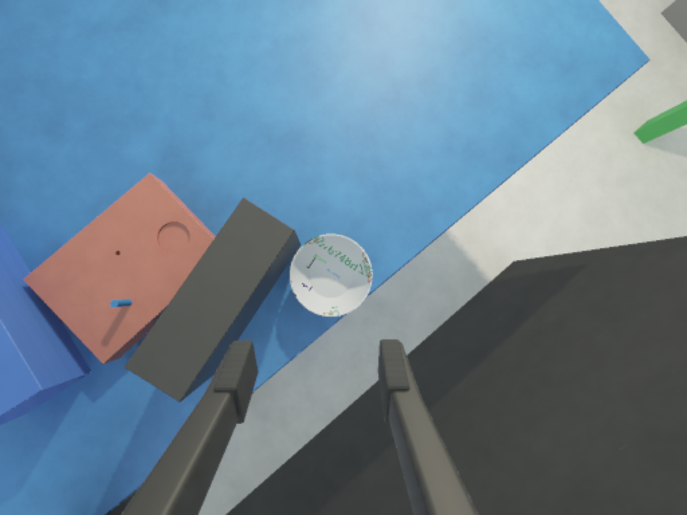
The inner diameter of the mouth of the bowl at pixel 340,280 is 90 mm.
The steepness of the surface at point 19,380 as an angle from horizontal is 0°.
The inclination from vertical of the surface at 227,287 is 90°.
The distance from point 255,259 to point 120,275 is 178 mm.
